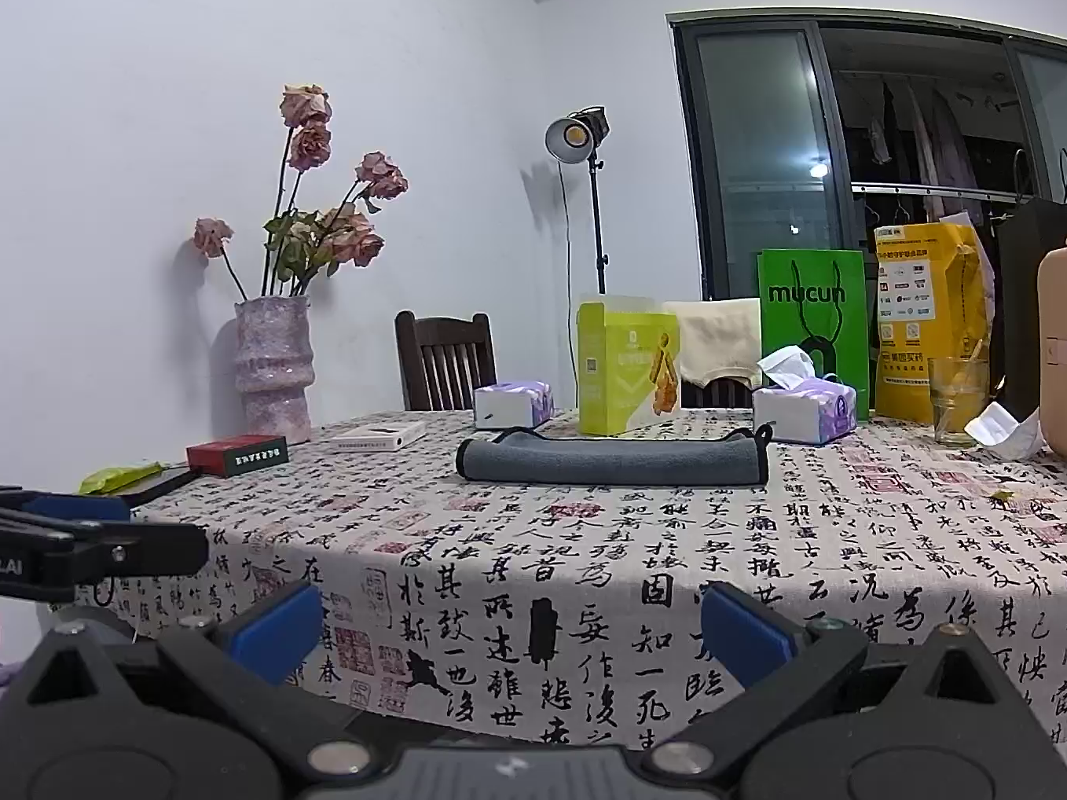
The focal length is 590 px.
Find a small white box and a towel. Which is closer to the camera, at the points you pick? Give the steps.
Small white box: pixel (505, 405), depth: about 90.2 cm
Towel: pixel (719, 334), depth: about 168.2 cm
Compare the depths: 90.2 < 168.2
Closer to the camera: small white box
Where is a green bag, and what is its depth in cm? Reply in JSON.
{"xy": [811, 291], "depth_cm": 80.2}
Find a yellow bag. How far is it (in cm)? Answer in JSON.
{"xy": [933, 280], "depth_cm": 69.0}
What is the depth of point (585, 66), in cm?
217.4
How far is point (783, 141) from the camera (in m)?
2.051
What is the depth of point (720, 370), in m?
1.688
